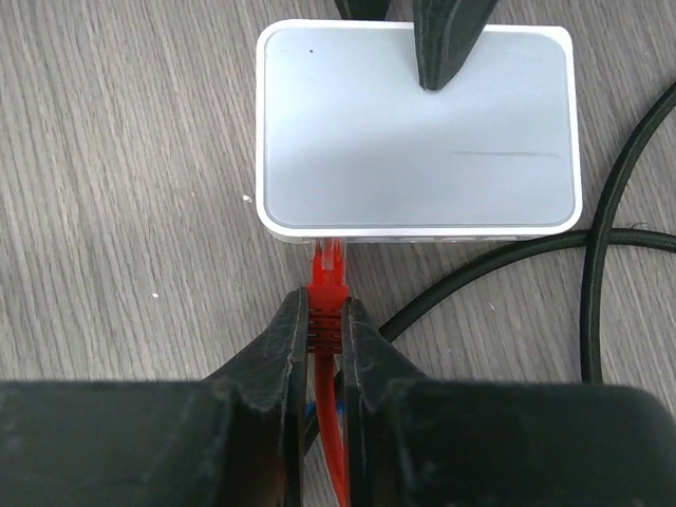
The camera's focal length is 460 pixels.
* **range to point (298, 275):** 0.159 m
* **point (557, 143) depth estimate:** 0.145 m
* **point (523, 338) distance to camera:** 0.162 m
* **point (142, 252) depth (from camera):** 0.156 m
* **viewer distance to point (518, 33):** 0.148 m
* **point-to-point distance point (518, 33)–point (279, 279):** 0.113 m
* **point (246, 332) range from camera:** 0.156 m
